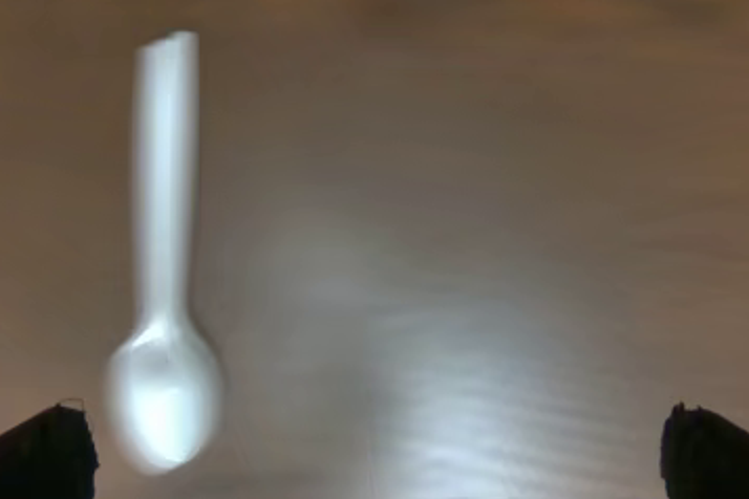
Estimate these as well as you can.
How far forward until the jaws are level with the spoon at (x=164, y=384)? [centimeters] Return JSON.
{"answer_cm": 13.0}
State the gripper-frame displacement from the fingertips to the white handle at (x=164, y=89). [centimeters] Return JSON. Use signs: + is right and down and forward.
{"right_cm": -7.2, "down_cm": -0.4, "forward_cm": 15.9}
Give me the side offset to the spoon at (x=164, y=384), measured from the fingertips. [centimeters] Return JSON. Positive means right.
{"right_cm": -7.8}
